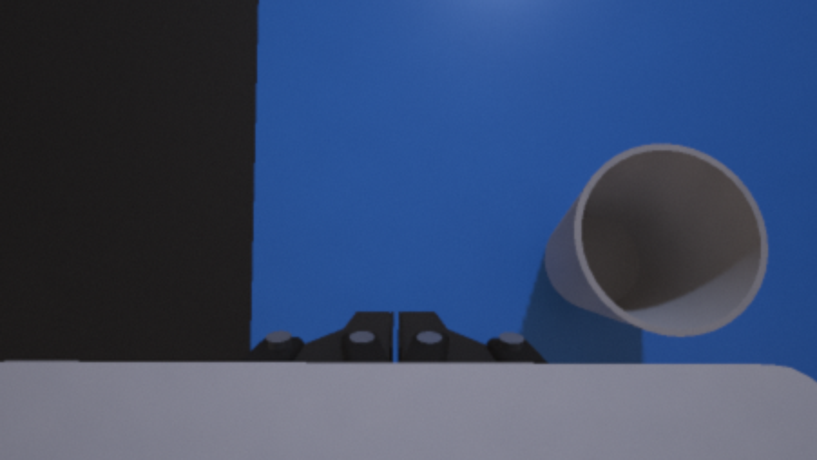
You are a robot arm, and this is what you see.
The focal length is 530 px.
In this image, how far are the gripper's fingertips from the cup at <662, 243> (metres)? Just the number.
0.231
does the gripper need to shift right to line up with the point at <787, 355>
Yes
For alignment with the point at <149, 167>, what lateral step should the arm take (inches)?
left by 6.1
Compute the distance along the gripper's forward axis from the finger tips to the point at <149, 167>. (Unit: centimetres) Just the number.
22.4
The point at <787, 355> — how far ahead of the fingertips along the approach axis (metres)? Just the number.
0.174
